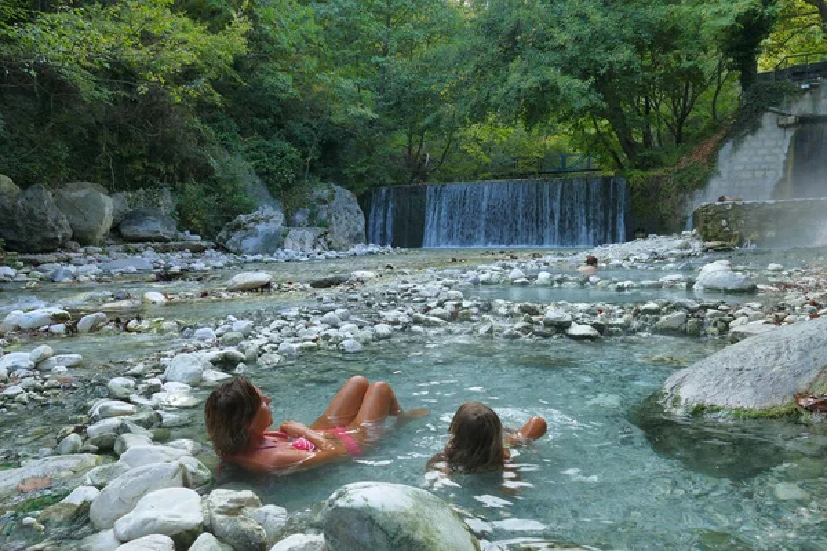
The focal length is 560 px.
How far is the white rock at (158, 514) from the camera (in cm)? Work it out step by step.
Opposite edges: (114, 524), (203, 513)
Real size ≈ 26.7 cm
Size in the image = sqrt((203 - 114)^2 + (524 - 513)^2) = 90 px
Distance from the camera = focal length * real size / size in the image = 560 * 26.7 / 90 = 166.1 cm
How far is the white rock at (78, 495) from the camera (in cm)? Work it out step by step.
Opposite edges: (61, 500), (99, 491)
Real size ≈ 13.4 cm
Size in the image = sqrt((99 - 61)^2 + (500 - 491)^2) = 39 px
Distance from the camera = focal length * real size / size in the image = 560 * 13.4 / 39 = 192.4 cm
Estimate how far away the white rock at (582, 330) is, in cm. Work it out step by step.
Opposite edges: (565, 330), (600, 336)
Real size ≈ 28.2 cm
Size in the image = sqrt((600 - 565)^2 + (336 - 330)^2) = 36 px
Distance from the camera = focal length * real size / size in the image = 560 * 28.2 / 36 = 438.7 cm
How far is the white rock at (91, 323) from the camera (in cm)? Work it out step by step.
Opposite edges: (76, 328), (106, 315)
Real size ≈ 31.4 cm
Size in the image = sqrt((106 - 76)^2 + (328 - 315)^2) = 33 px
Distance from the camera = focal length * real size / size in the image = 560 * 31.4 / 33 = 532.8 cm
